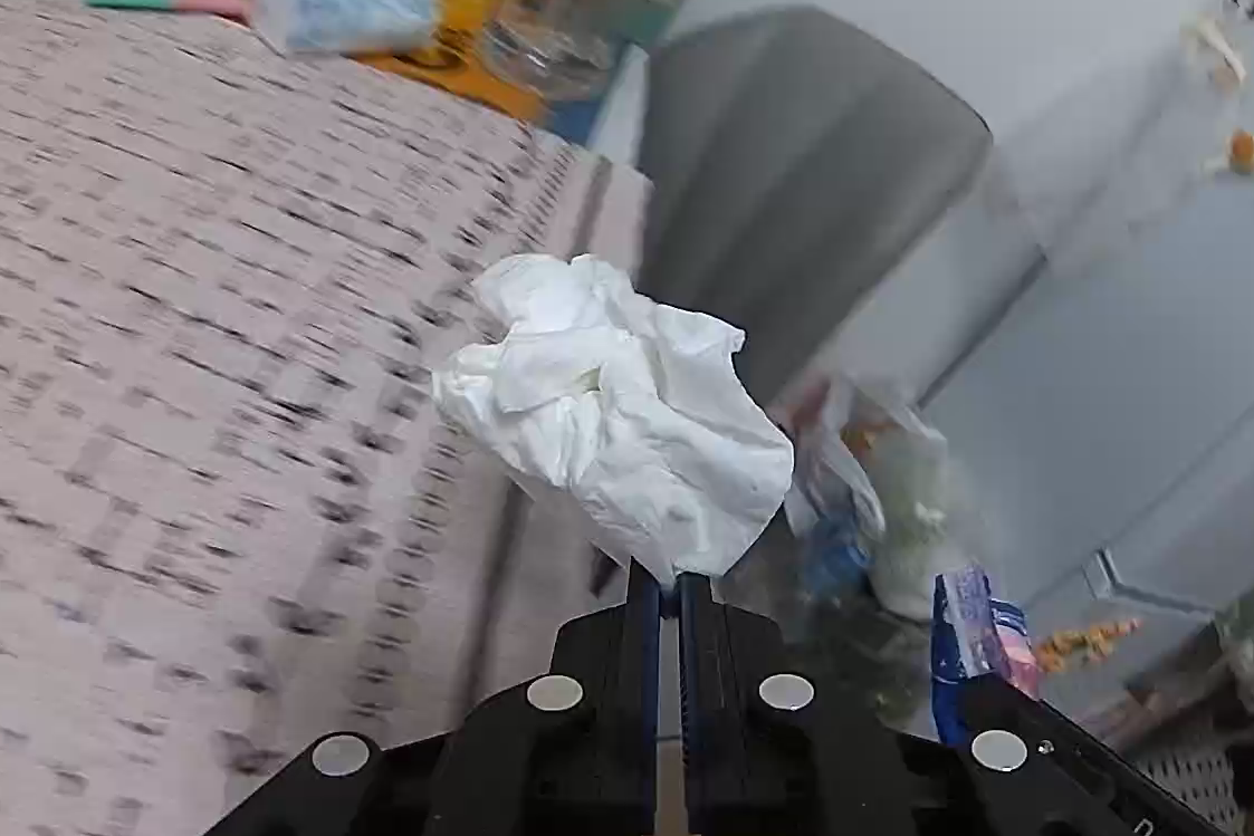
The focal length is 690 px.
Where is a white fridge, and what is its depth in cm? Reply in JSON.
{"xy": [1185, 400], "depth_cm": 70.6}
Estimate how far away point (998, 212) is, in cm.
101.5
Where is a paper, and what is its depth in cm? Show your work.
Pixel: (614, 400)
Endpoints: (572, 496), (673, 308)
Apparent size = sqrt((673 - 572)**2 + (496 - 308)**2) = 213 px
True size ~ 3.7 cm
Distance = focal length * true size / apparent size = 690 * 3.7 / 213 = 12.0 cm
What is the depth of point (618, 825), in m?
0.07
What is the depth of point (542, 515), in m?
0.26
